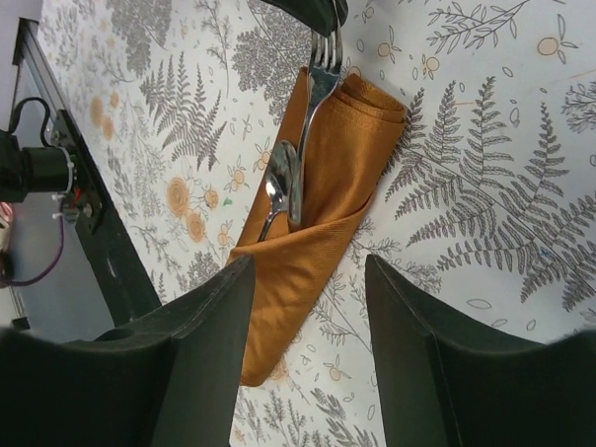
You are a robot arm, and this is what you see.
Under 60 mm from my fingertips to the silver fork? (Y/N)
N
